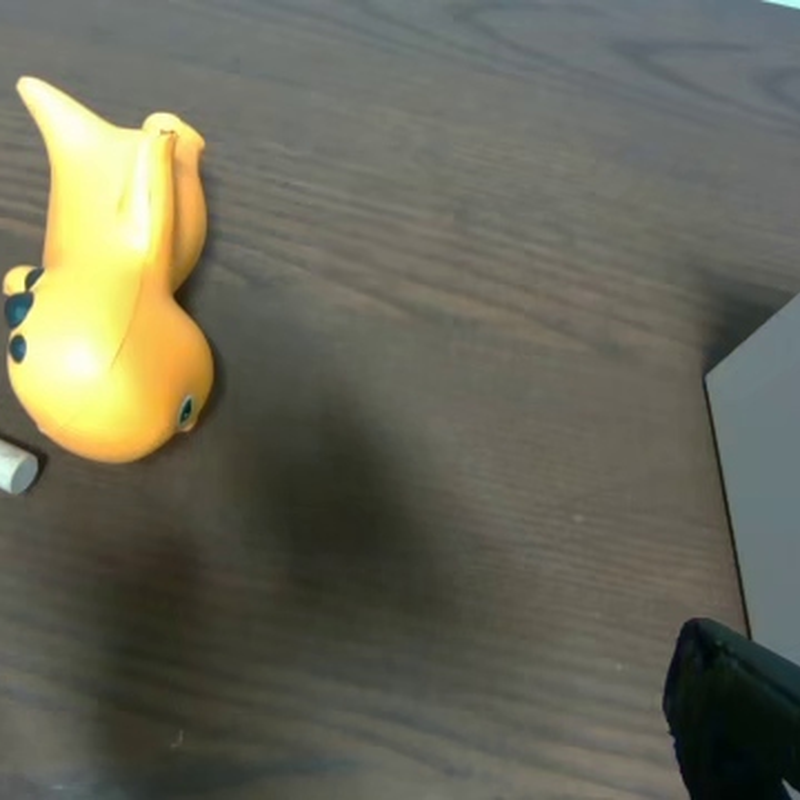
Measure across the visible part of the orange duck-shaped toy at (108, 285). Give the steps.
Physical size ≈ 12.1 cm
Edge pixels: (108, 123), (108, 461)
Size in pixels = 461 − 123 = 338 px
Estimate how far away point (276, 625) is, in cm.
24.8
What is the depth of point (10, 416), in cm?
27.1
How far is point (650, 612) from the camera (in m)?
0.27
